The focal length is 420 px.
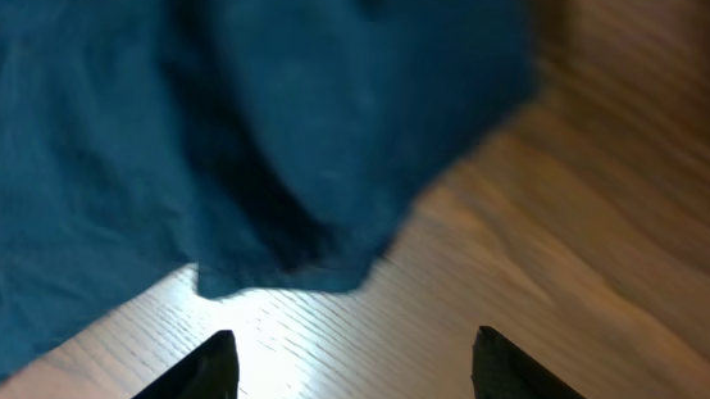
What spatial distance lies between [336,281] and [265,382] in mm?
68

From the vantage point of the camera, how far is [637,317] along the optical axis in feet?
0.579

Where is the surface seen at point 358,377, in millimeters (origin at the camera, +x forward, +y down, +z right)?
(202, 88, 2)

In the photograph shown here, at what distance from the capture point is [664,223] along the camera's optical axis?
0.170 meters

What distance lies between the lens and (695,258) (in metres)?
0.170

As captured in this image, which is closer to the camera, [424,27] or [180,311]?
[424,27]

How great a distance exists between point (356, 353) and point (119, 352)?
13.2 cm

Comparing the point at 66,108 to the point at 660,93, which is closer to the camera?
the point at 660,93

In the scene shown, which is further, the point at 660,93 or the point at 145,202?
the point at 145,202

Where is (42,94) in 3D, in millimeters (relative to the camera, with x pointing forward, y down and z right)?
(207, -53, -157)

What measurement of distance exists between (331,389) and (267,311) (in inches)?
1.99

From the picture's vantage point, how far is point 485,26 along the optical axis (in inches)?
6.78

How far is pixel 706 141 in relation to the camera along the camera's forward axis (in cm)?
16.4

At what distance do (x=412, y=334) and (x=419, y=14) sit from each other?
14.2 cm

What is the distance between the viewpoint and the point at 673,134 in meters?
0.166

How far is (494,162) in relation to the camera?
0.586 feet

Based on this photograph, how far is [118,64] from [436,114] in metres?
0.152

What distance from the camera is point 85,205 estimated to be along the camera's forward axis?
0.207 m

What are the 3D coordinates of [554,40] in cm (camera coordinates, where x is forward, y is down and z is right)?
(16.9, -6.4, 8.1)

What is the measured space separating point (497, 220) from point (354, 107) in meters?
0.080

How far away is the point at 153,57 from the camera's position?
0.638 ft
